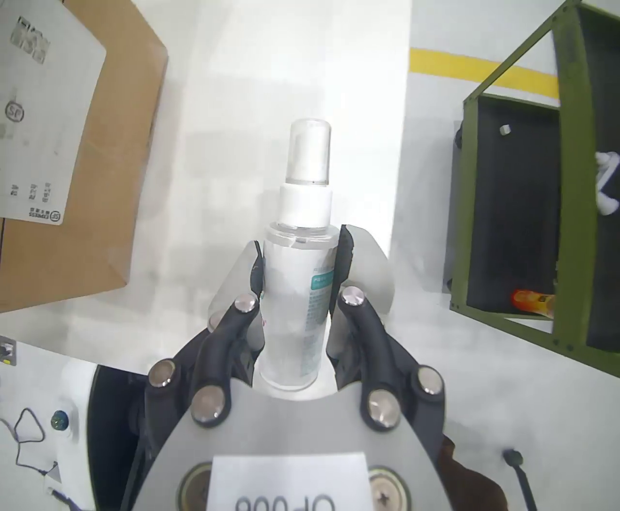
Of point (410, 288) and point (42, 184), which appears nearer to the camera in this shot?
point (42, 184)

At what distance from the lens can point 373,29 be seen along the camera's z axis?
0.20 metres

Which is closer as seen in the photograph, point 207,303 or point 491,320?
point 207,303

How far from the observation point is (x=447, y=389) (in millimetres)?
759

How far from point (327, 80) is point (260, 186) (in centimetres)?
11.6

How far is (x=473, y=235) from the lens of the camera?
0.67 meters

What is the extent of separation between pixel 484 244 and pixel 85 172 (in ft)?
2.86

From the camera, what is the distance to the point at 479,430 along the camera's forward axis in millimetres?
748

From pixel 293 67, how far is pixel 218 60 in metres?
0.07

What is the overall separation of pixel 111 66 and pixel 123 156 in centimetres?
6.7

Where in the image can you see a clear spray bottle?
(298, 290)

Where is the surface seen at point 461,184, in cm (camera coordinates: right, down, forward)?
(49.8, -20.0, 68.5)

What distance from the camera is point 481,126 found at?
66.7 cm

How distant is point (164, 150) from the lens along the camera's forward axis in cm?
21.7

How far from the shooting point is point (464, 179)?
2.206ft

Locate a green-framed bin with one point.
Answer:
(508, 208)

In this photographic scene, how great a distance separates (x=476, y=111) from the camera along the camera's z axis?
2.129 feet

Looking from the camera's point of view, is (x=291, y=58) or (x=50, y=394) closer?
(x=291, y=58)

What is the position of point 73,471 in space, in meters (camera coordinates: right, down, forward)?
(-0.553, 0.547, 0.506)
